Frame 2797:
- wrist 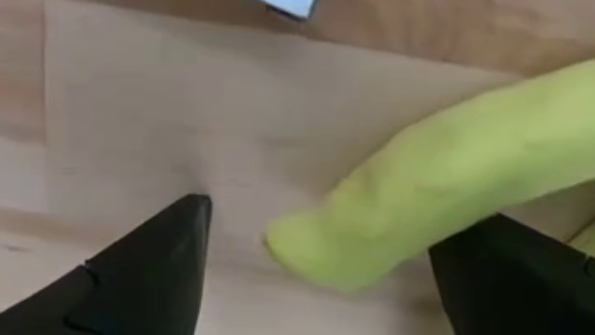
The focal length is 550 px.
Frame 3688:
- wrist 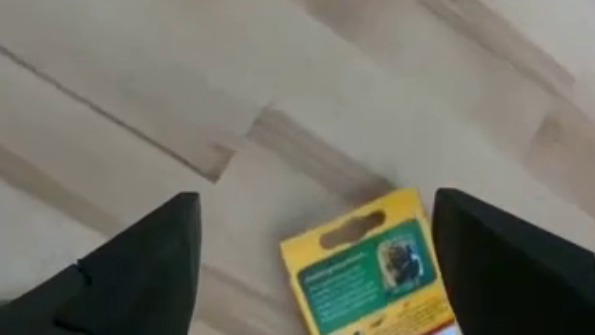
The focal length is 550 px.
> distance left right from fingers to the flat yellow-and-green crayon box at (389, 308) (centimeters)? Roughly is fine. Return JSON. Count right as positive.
{"right_cm": 4}
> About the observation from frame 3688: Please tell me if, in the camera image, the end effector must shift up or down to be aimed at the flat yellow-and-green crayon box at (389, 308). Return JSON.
{"result": "down"}
